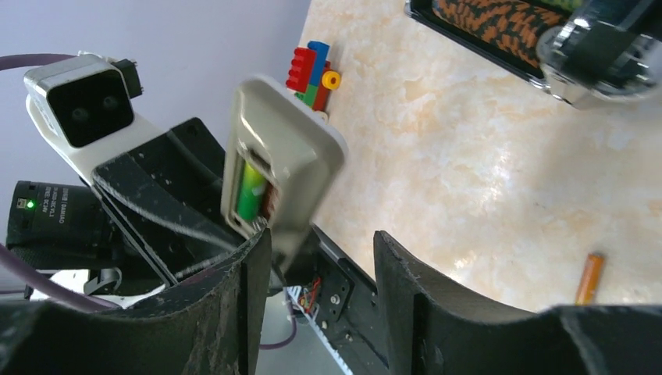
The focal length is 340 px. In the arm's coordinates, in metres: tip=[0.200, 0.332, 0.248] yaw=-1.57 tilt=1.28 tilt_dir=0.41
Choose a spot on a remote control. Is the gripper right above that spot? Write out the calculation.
Remote control: pixel (285, 156)
Spot straight below the gripper: (322, 236)
Error right in the picture: about 0.024 m, ignoring height (the point only appears left of the landing spot because of the viewpoint)
Error up in the picture: about 0.024 m
Picture right, in the arm's axes = (cos(yaw), sin(yaw)) = (cos(-1.57), sin(-1.57)) = (0.001, -1.000)
Picture up, in the arm's axes = (-sin(yaw), cos(yaw)) = (1.000, 0.001)
Move = error right * picture right + error up * picture up = 0.024 * (0.001, -1.000) + 0.024 * (1.000, 0.001) = (0.024, -0.024) m
Target = tip + move = (0.200, 0.332) + (0.024, -0.024) = (0.224, 0.308) m
Distance to move = sqrt(0.024^2 + (-0.024)^2) = 0.034 m
Lined up (within 0.02 m)? 0.034 >= 0.02, so no
